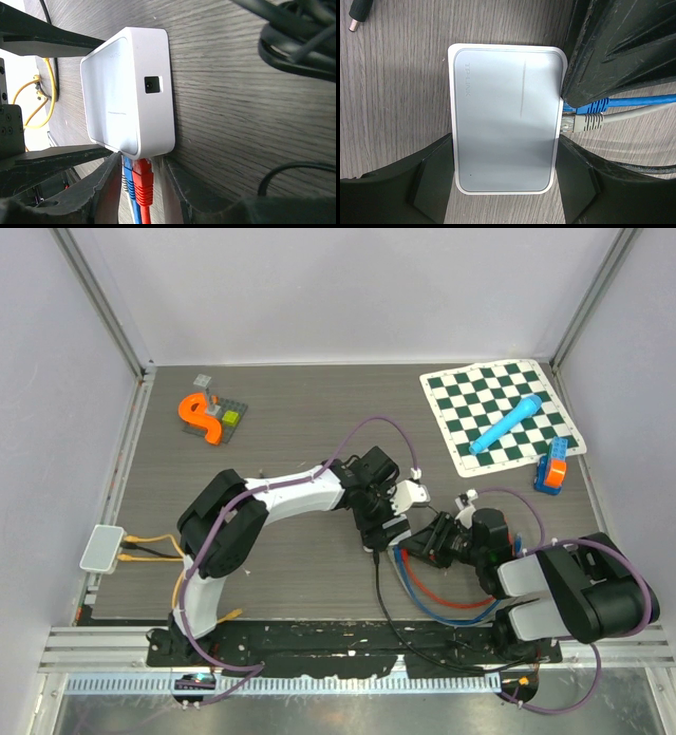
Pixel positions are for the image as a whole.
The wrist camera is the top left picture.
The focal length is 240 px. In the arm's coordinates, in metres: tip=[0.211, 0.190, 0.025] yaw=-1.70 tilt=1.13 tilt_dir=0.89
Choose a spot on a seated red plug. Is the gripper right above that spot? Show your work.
Seated red plug: pixel (144, 186)
Going straight down, the gripper lands at: (139, 159)
Gap right in the image ≈ 0.006 m
Gap up in the image ≈ -0.017 m
Image right, in the arm's axes = (cos(yaw), sin(yaw)) = (cos(-1.70), sin(-1.70)) = (-0.129, -0.992)
Image up, in the arm's axes = (-sin(yaw), cos(yaw)) = (0.992, -0.129)
Move = gap right × image right + gap up × image up = 0.006 × (-0.129, -0.992) + (-0.017) × (0.992, -0.129) = (-0.018, -0.004) m
New position = tip + move = (0.211, 0.190) + (-0.018, -0.004) = (0.193, 0.186) m
Length of the move = √((-0.018)² + (-0.004)²) = 0.018 m
Lined up (within 0.02 m)? 0.018 < 0.02, so yes
